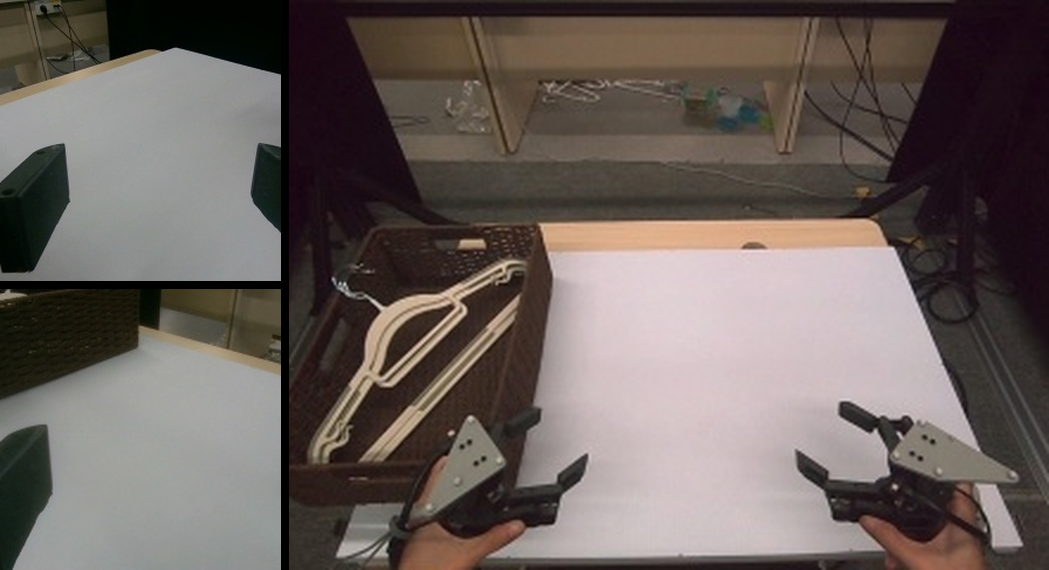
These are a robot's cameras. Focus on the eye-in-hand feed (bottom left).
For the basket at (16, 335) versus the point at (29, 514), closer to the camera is the point at (29, 514).
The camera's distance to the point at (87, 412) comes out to 39.5 centimetres.
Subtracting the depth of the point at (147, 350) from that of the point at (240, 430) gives -20.3 centimetres.
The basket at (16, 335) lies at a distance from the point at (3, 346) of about 2.3 centimetres.
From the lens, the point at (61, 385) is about 45.7 centimetres away.
